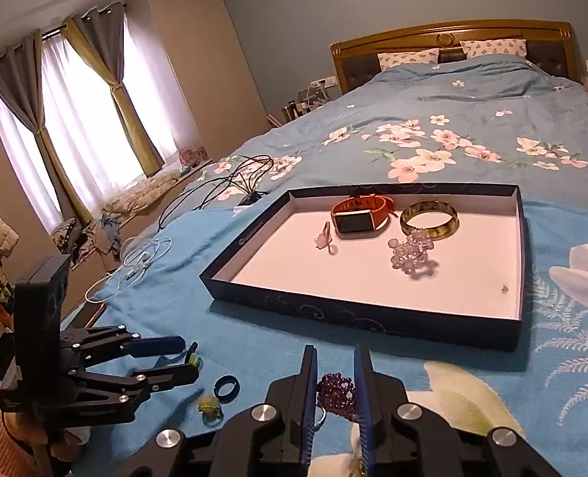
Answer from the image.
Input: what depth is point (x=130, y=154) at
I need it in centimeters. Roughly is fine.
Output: 237 cm.
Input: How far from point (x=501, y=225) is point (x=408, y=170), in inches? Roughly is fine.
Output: 13 in.
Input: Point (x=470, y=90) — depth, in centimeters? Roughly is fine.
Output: 123 cm.
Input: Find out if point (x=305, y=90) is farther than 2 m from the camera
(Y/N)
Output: Y.
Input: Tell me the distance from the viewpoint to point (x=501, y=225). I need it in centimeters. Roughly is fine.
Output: 26 cm.
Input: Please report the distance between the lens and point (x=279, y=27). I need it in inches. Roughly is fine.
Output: 92 in.
